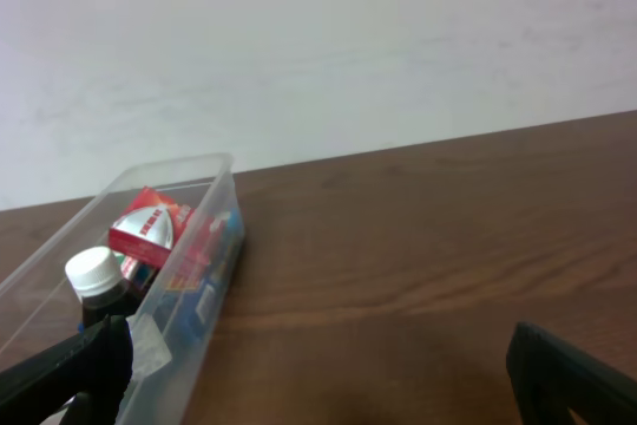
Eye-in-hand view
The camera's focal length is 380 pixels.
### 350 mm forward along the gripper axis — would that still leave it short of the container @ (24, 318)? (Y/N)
N.

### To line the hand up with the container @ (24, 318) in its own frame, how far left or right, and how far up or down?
Left: 222 mm, down: 120 mm.

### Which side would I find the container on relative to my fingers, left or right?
left

